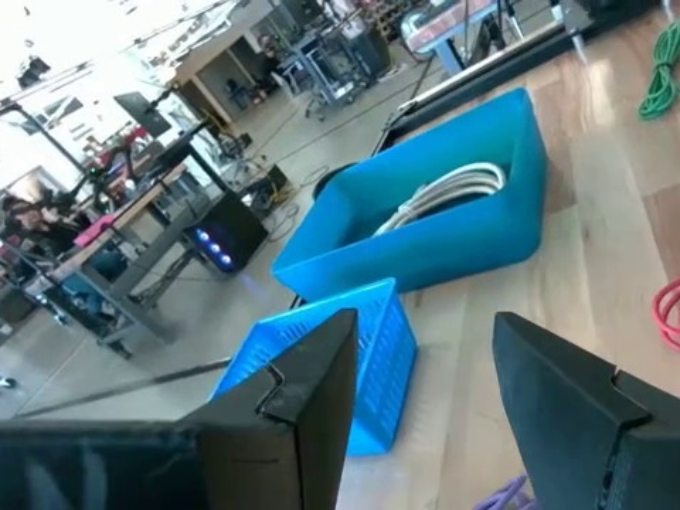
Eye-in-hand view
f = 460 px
- Where's the bins at (384, 371) relative to the claw, left or right? Answer in a sentence.
- That's left.
- How far forward along the gripper's pointing direction does the bins at (384, 371) sit relative to the gripper's fingertips? A rough figure will do. Tell me briefly.
- 154 mm along the approach axis.
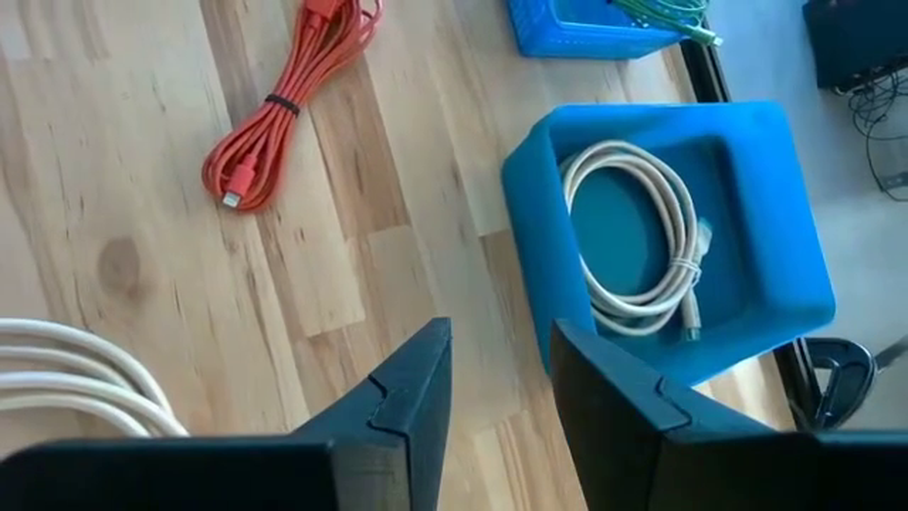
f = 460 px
- Where's the blue bin at (773, 226) relative to the claw, left or right? Answer in a sentence.
- That's right.
- How far forward along the gripper's pointing direction does the white coil at (71, 372) sit relative to the gripper's fingertips? A rough figure will do. Tell me briefly.
- 75 mm along the approach axis.
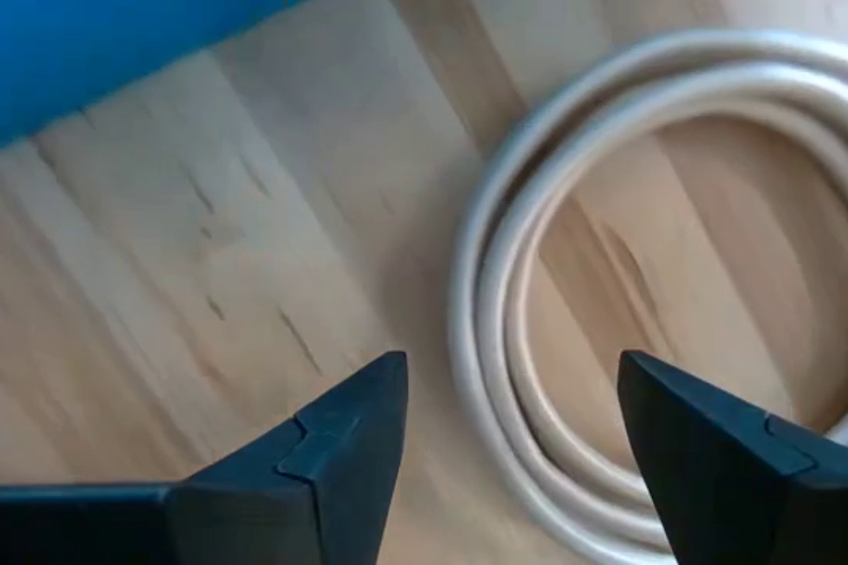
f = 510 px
- Where's the white coil at (650, 298) relative to the claw, left or right? Answer in a sentence.
- That's right.
- How far forward along the gripper's pointing direction does the white coil at (650, 298) sit relative to the gripper's fingertips? A rough figure will do. Tell me briefly.
- 29 mm along the approach axis.
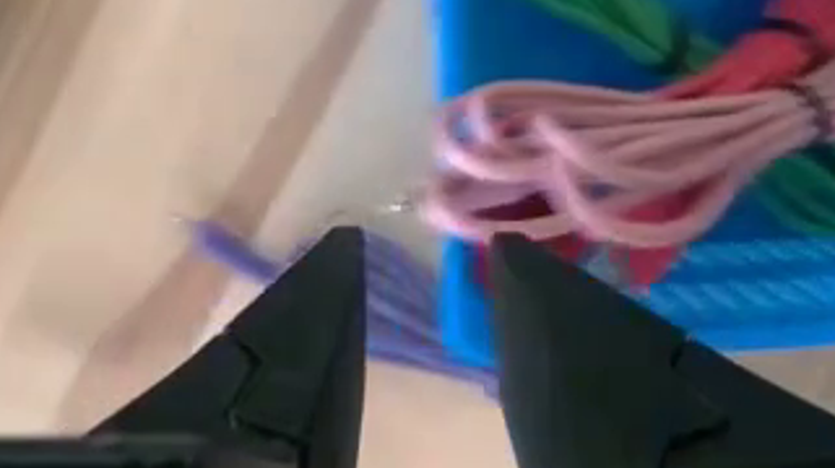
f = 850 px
- Where's the small blue basket at (750, 297) relative to the claw, left or right? Answer in a sentence.
- That's right.
- How far forward along the gripper's pointing direction does the small blue basket at (750, 297) sit relative to the gripper's fingertips? A rough figure will do. Tell me briefly.
- 57 mm along the approach axis.
